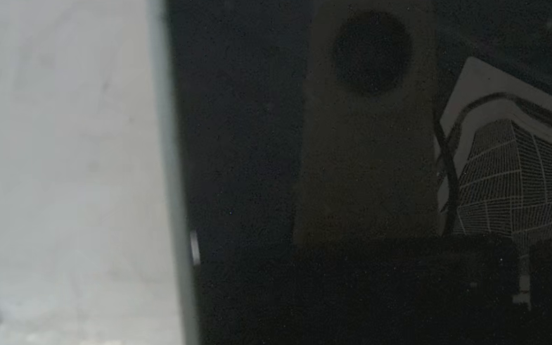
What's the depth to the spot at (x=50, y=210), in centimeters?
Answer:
Around 11.6 cm
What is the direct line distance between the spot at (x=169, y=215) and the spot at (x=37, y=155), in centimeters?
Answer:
Around 2.8 cm
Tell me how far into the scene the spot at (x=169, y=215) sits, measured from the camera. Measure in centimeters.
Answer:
Around 11.1 cm
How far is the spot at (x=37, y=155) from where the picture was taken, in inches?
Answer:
Around 4.5 in
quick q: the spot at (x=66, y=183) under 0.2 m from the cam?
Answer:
Yes
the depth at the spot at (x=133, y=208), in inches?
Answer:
Around 4.4 in
